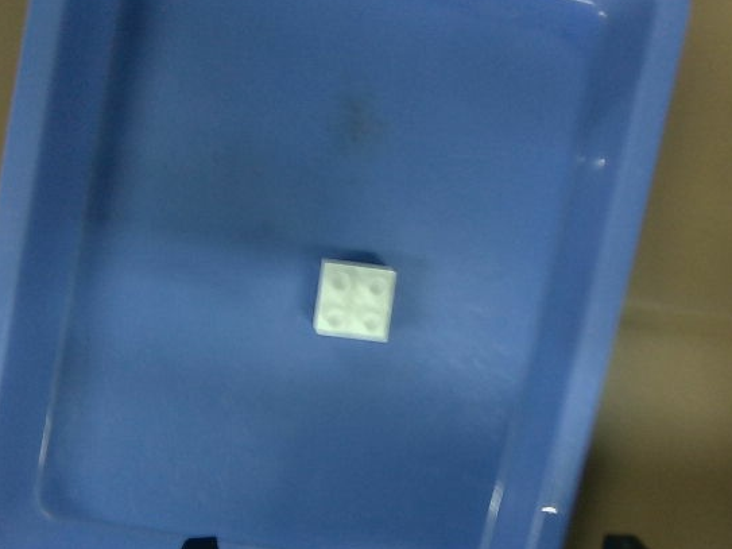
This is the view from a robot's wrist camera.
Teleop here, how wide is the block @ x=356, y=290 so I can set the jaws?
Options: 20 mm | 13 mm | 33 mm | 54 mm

33 mm

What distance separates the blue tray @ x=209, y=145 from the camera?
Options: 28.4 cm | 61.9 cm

28.4 cm

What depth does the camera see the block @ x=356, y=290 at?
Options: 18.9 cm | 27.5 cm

27.5 cm

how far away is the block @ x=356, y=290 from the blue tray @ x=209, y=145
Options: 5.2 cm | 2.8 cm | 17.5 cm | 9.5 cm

9.5 cm

